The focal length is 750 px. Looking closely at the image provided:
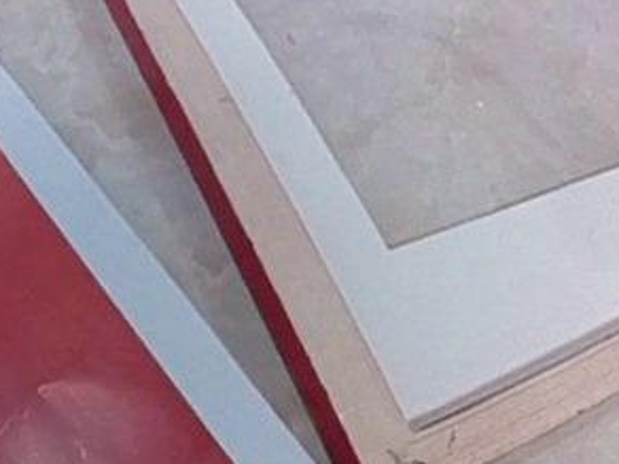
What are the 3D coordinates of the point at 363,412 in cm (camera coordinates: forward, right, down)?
(17.8, 1.4, 4.3)

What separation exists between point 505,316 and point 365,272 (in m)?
0.044

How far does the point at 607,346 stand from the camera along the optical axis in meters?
0.203

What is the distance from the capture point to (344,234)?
220mm

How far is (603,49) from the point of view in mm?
297

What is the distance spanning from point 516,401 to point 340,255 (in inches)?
2.55

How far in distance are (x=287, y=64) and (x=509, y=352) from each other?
122mm

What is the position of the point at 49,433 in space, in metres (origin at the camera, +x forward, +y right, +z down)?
(0.174, -0.064, 0.050)

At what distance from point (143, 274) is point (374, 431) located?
0.247 ft

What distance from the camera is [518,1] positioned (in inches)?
11.85

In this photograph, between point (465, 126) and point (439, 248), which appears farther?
point (465, 126)

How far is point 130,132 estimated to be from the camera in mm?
232

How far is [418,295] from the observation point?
0.214m

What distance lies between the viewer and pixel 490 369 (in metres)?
0.205

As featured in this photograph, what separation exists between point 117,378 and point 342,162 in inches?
3.95

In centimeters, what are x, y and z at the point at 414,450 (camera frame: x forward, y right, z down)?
(17.5, 2.6, 5.2)

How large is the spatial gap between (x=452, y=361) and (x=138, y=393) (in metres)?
0.086

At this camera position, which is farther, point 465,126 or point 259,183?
point 465,126

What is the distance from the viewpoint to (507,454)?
184mm

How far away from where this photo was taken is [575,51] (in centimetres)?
29.2
